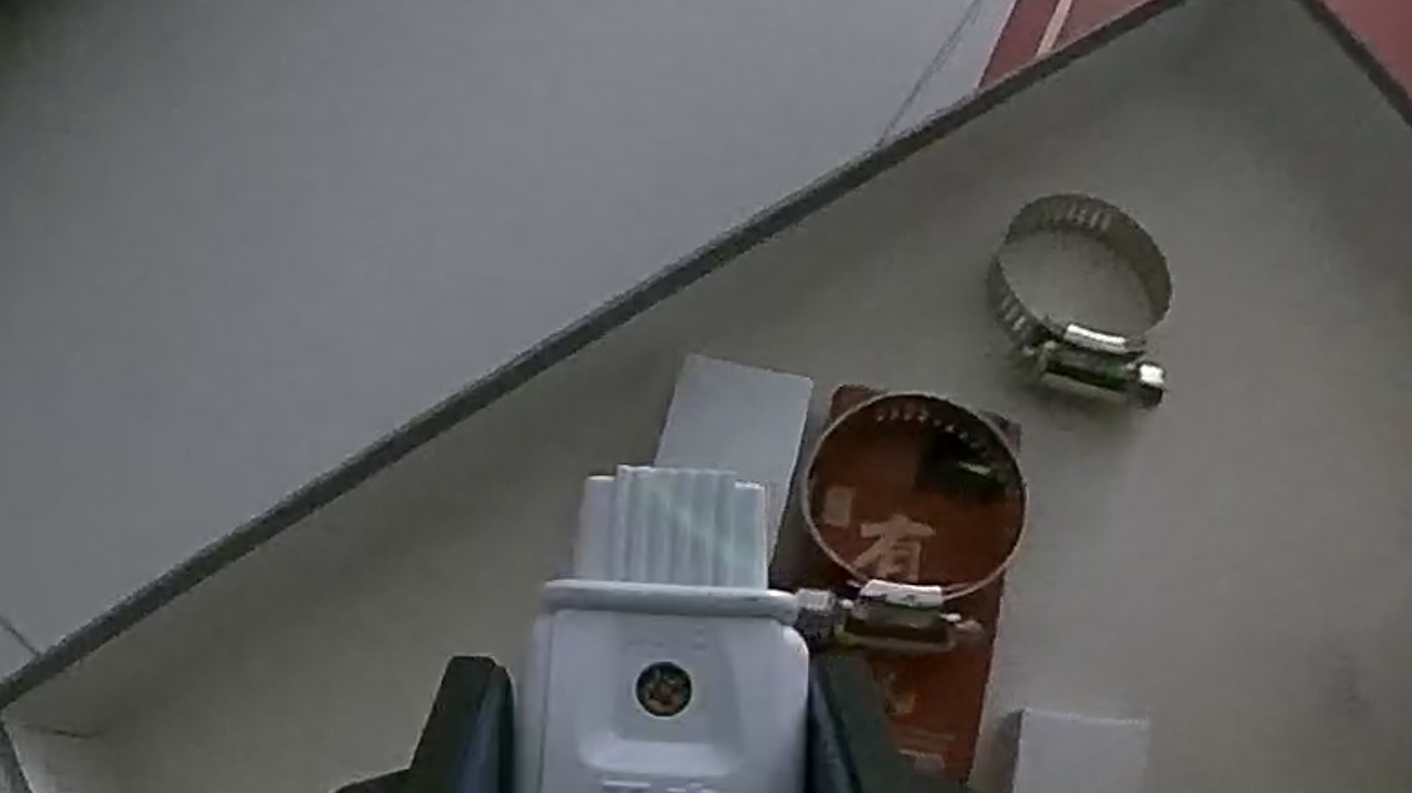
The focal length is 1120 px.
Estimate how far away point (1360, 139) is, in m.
0.20
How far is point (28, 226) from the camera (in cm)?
72.9
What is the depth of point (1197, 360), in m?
0.20
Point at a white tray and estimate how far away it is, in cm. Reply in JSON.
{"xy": [1363, 298], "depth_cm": 20.5}
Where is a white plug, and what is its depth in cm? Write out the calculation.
Location: (663, 700)
Endpoints: (530, 654), (807, 664)
Size in pixels = sqrt((807 - 530)^2 + (664 - 654)^2) = 277 px
Real size ≈ 2.8 cm
Distance from the camera = focal length * real size / size in pixels = 1120 * 2.8 / 277 = 11.3 cm
